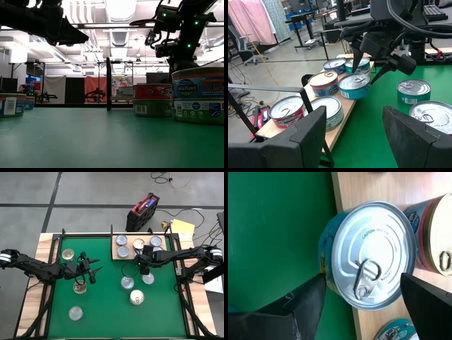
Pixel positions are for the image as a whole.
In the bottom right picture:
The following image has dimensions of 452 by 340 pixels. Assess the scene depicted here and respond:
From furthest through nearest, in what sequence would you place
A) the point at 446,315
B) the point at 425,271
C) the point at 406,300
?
the point at 425,271, the point at 406,300, the point at 446,315

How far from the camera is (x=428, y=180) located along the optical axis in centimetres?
18.4

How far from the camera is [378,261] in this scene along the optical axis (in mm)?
118

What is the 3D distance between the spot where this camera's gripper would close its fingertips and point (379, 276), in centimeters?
1.6

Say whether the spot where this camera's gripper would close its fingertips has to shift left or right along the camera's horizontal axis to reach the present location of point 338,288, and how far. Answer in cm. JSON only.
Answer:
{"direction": "left", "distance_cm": 2.0}

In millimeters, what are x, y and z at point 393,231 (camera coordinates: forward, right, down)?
(122, 44, -21)

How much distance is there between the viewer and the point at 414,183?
173 mm

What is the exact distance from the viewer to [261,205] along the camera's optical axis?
14.8cm

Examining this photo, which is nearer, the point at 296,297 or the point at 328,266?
the point at 296,297

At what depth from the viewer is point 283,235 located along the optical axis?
0.520ft

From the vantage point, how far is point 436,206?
0.426ft

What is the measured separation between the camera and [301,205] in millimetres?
164

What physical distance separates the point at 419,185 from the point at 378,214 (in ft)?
0.359

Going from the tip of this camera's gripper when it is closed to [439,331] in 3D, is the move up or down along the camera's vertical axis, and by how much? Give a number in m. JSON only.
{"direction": "down", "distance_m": 0.017}

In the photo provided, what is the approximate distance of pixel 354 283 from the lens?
0.362ft

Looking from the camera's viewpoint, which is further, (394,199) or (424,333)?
(394,199)

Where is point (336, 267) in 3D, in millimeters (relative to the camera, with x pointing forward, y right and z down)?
(104, -2, 8)

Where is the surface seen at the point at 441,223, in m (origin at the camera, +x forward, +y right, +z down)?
(0.137, 0.097, -0.031)

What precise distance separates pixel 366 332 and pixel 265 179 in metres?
0.183

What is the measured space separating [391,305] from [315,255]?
10.5cm

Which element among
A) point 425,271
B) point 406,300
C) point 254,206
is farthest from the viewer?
point 425,271

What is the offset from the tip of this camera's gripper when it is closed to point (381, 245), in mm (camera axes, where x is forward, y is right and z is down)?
(10, 14, -26)

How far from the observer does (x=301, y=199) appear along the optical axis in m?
0.163

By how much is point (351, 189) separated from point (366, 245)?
0.059m

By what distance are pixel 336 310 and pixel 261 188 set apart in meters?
0.155

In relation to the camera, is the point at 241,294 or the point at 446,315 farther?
the point at 241,294

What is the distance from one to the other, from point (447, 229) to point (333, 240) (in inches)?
4.75
